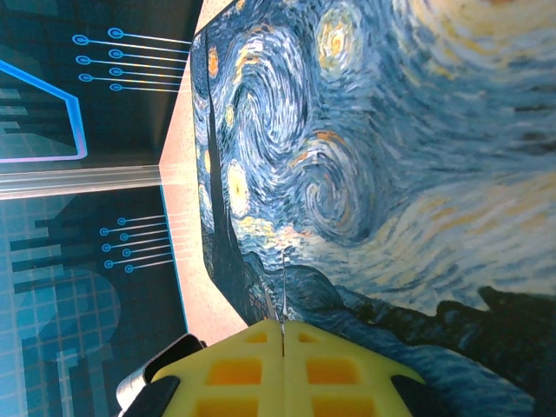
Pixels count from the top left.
How far away from the viewer does the key located at (284, 294) sit? Report lengths in inches. Number only. -> 4.4
For this image, determine the depth of the spot at pixel (507, 323). Report lengths in inches. Number only. -> 2.0
how much farther is the spot at pixel (53, 332) compared to the spot at pixel (419, 314)
Report lengths in inches. Number only. -> 23.6
